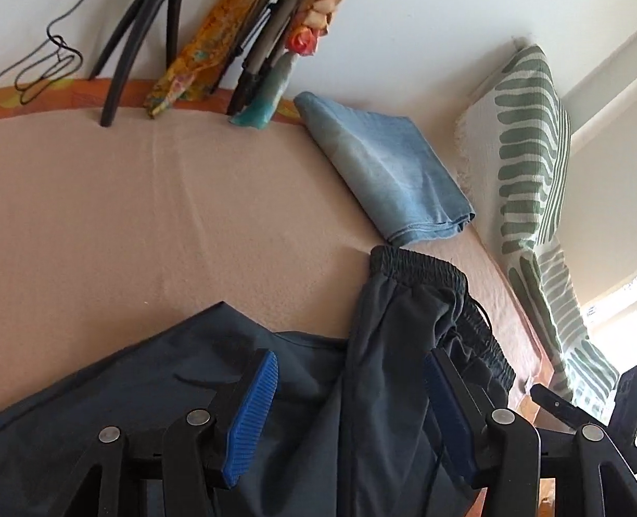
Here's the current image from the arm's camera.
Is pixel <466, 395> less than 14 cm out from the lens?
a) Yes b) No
a

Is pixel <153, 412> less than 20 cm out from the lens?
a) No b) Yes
b

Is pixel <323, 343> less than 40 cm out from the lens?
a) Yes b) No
a

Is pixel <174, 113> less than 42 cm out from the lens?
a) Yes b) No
a

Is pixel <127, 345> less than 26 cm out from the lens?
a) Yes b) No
a

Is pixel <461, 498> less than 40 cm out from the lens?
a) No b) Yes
b

